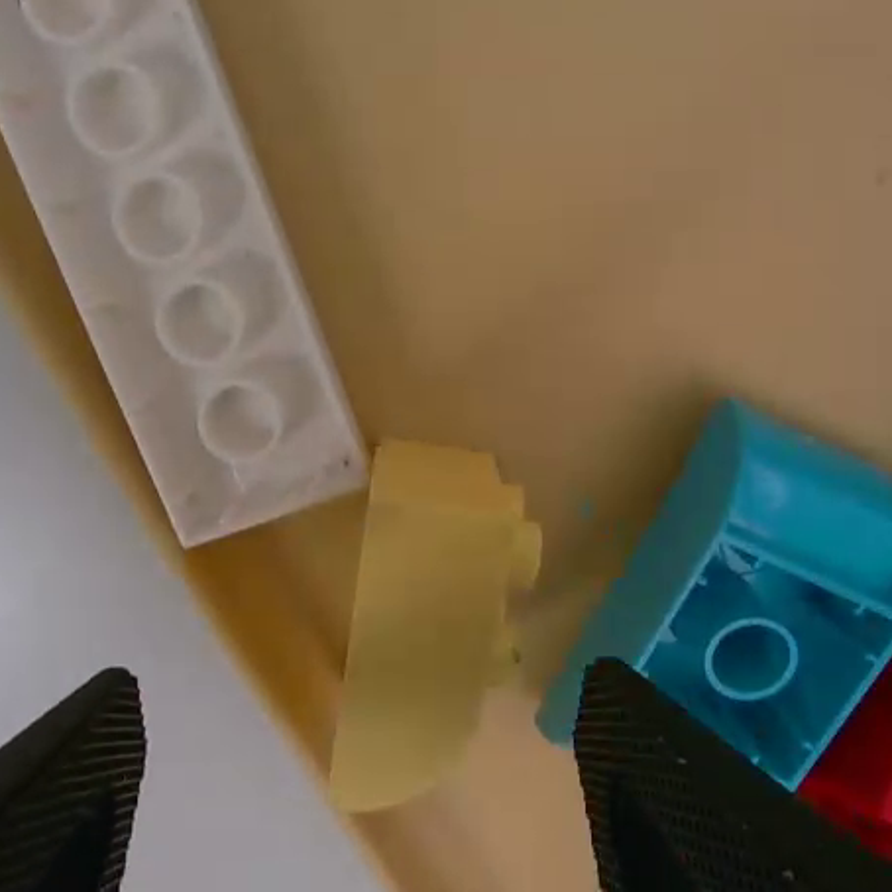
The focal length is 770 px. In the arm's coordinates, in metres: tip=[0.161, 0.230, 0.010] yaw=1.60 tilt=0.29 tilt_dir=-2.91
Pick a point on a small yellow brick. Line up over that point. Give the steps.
Small yellow brick: at (423, 619)
Going straight down, the gripper lands at: (368, 654)
Error right in the image ≈ 0.007 m
Error up in the image ≈ 0.005 m
Image right, in the arm's axes = (cos(yaw), sin(yaw)) = (cos(1.60), sin(1.60)) = (-0.029, 1.000)
Image up, in the arm's axes = (-sin(yaw), cos(yaw)) = (-1.000, -0.029)
Move = error right · image right + error up · image up = 0.007 · (-0.029, 1.000) + 0.005 · (-1.000, -0.029) = (-0.005, 0.007) m
Target = tip + move = (0.161, 0.230) + (-0.005, 0.007) = (0.156, 0.237) m
Distance to move = √((-0.005)² + 0.007²) = 0.009 m
Lined up already (within 0.02 m)? 0.009 < 0.02, so yes
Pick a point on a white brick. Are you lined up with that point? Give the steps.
White brick: at (150, 213)
Going straight down, the gripper lands at: (368, 654)
Error right in the image ≈ -0.033 m
Error up in the image ≈ 0.062 m
Image right, in the arm's axes = (cos(yaw), sin(yaw)) = (cos(1.60), sin(1.60)) = (-0.029, 1.000)
Image up, in the arm's axes = (-sin(yaw), cos(yaw)) = (-1.000, -0.029)
Move = error right · image right + error up · image up = -0.033 · (-0.029, 1.000) + 0.062 · (-1.000, -0.029) = (-0.061, -0.035) m
Target = tip + move = (0.161, 0.230) + (-0.061, -0.035) = (0.100, 0.195) m
Distance to move = √((-0.061)² + (-0.035)²) = 0.070 m
Lined up (within 0.02 m)? 0.070 ≥ 0.02, so no
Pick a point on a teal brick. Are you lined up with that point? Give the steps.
Teal brick: at (755, 598)
Going straight down, the gripper lands at: (368, 654)
Error right in the image ≈ 0.056 m
Error up in the image ≈ 0.005 m
Image right, in the arm's axes = (cos(yaw), sin(yaw)) = (cos(1.60), sin(1.60)) = (-0.029, 1.000)
Image up, in the arm's axes = (-sin(yaw), cos(yaw)) = (-1.000, -0.029)
Move = error right · image right + error up · image up = 0.056 · (-0.029, 1.000) + 0.005 · (-1.000, -0.029) = (-0.007, 0.056) m
Target = tip + move = (0.161, 0.230) + (-0.007, 0.056) = (0.154, 0.286) m
Distance to move = √((-0.007)² + 0.056²) = 0.056 m
Lined up (within 0.02 m)? 0.056 ≥ 0.02, so no
